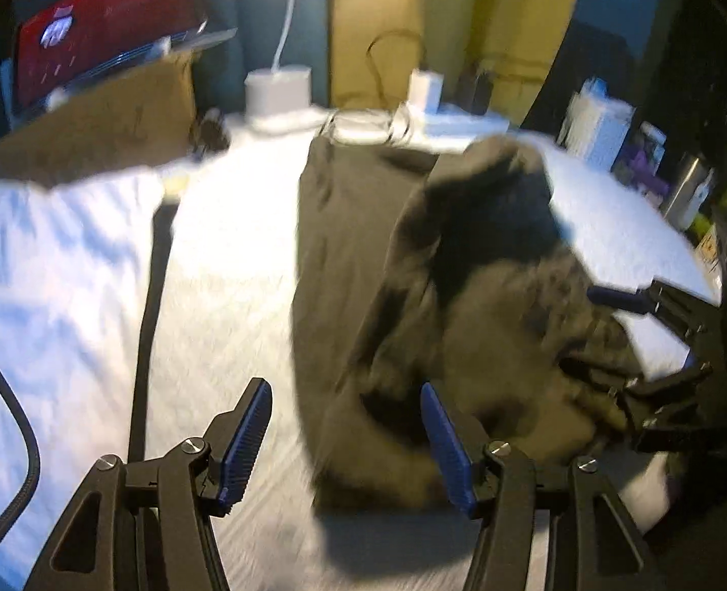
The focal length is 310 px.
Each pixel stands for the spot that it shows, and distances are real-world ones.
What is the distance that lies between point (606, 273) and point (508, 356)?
0.199 meters

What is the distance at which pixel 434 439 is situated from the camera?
97 millimetres

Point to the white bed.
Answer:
[226, 295]

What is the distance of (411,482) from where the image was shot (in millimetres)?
124

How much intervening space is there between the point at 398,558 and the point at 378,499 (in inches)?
1.60

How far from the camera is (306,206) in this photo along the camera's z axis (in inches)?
9.83

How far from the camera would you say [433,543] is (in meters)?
0.118

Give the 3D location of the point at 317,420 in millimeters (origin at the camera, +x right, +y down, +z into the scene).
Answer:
(-23, 62, 145)

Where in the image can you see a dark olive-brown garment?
(349, 255)

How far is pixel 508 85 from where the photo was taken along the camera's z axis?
0.398 m

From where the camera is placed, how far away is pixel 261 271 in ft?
0.694

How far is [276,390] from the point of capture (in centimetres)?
16.2

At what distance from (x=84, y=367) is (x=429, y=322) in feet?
0.650

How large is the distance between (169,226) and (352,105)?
34.4 centimetres

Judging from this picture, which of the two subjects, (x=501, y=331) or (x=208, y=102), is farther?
(x=208, y=102)

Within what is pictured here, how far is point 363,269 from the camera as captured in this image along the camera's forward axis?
0.208 m

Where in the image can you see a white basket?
[598,127]

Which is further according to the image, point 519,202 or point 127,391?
point 519,202

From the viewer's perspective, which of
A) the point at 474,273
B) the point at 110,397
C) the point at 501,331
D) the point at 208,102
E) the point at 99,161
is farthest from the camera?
the point at 208,102

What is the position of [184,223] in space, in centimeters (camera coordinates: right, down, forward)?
(-15.4, -6.4, 23.5)

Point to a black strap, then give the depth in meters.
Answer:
(153, 295), 0.186 meters
